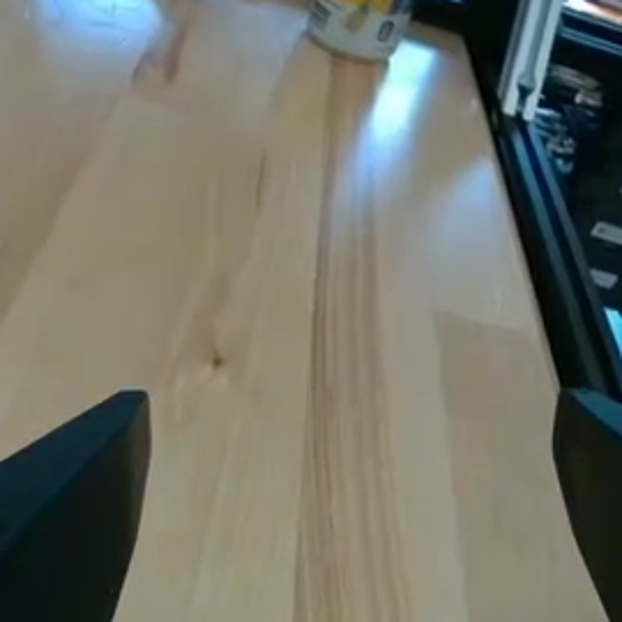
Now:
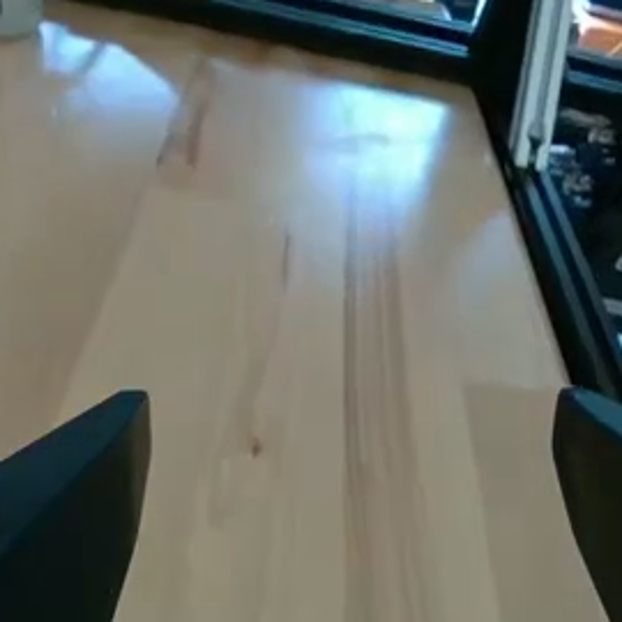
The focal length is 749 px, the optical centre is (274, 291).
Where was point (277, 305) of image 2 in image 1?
[249, 225]
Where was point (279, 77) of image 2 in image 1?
[268, 5]
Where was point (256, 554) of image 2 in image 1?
[210, 467]
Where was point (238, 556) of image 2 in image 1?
[190, 468]
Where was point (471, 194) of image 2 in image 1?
[455, 135]
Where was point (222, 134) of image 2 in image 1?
[203, 54]
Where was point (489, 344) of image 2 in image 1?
[465, 282]
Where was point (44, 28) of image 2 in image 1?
out of view
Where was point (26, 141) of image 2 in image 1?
out of view
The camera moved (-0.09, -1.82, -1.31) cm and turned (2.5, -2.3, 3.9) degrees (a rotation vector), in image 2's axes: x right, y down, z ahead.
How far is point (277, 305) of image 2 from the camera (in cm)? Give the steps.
Same point in image 1: (249, 225)
Lens distortion: small
With the camera's turn undone = (249, 225) rotated by (-2.5, 2.3, -3.9) degrees = (276, 259)
Parallax in y = 259 - 305 = -46 px
Pixels from centre = 259 - 291 = -32 px
Depth = (focal length * move down - pixels from centre * move ahead) / parallax = (749 * (-1.82) - (-32) * (-1.31)) / (-46) = (-1363.18 - 41.92) / (-46) = -1405.1 / (-46) = 30.5 cm
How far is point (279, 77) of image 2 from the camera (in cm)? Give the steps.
Same point in image 1: (268, 5)
Lens distortion: small
With the camera's turn undone = (268, 5) rotated by (-2.5, 2.3, -3.9) degrees = (280, 42)
Parallax in y = 42 - 77 = -35 px
Pixels from centre = 42 - 291 = -249 px
Depth = (focal length * move down - pixels from centre * move ahead) / parallax = (749 * (-1.82) - (-249) * (-1.31)) / (-35) = (-1363.18 - 326.19) / (-35) = -1689.37 / (-35) = 48.3 cm
